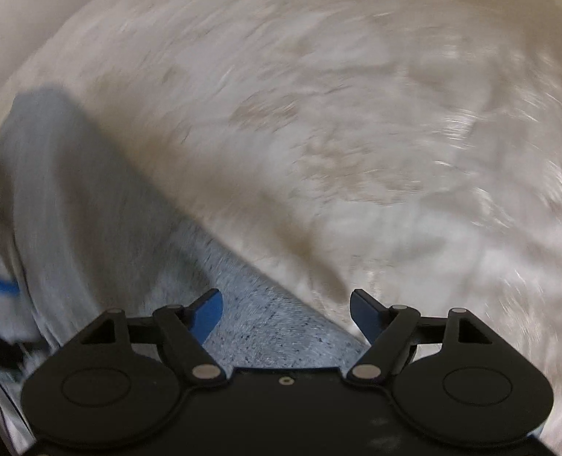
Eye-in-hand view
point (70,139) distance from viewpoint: 9.2 inches
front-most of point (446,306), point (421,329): point (421,329)
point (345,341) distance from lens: 5.7 inches
